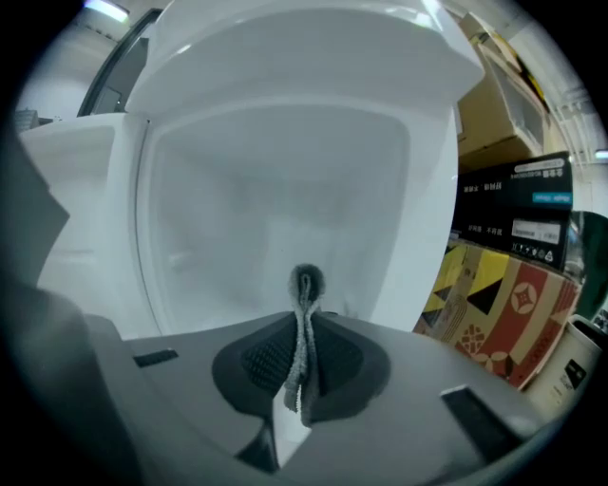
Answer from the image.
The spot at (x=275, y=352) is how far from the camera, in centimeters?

7.2 centimeters

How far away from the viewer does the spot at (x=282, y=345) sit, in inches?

3.1 inches

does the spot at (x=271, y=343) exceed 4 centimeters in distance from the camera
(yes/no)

Yes

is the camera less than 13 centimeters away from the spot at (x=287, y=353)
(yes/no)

Yes

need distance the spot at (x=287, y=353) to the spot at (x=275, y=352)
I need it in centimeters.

1.5 centimeters

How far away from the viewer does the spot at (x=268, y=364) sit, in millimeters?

65 millimeters

